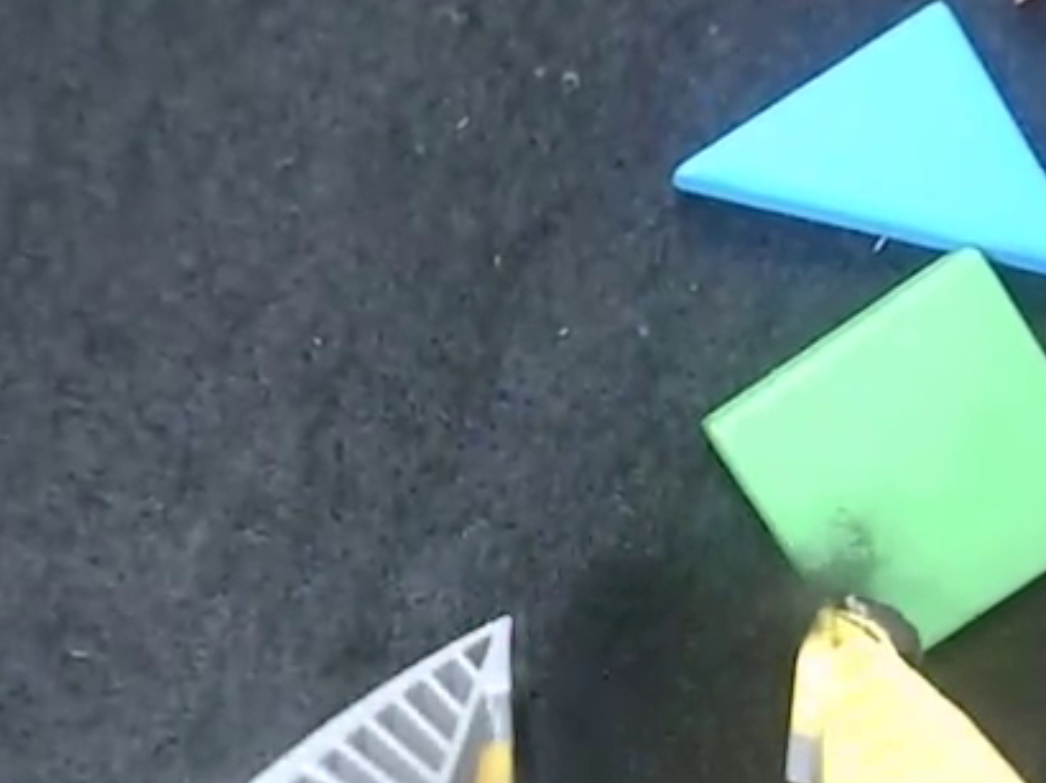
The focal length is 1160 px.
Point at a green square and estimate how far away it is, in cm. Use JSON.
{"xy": [922, 462], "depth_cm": 12.8}
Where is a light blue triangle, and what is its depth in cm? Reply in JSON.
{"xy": [899, 144], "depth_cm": 12.7}
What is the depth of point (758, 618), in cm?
13.5
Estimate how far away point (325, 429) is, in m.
0.13
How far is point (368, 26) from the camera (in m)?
0.13
